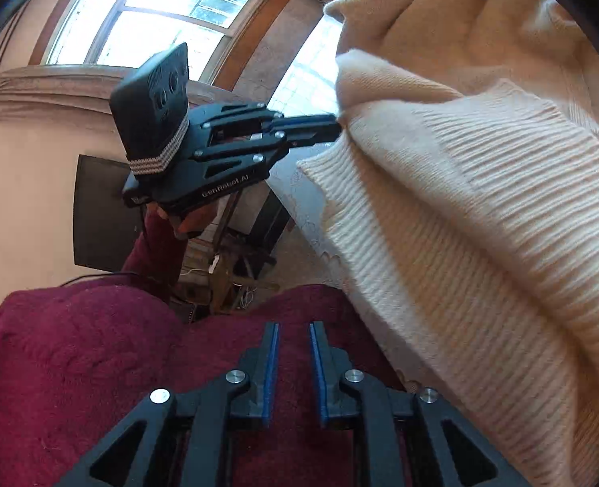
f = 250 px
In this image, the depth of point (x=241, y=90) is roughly 56.5in.
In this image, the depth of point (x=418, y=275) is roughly 4.5in.
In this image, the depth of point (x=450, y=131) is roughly 3.4in.
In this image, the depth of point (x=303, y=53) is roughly 17.4in.
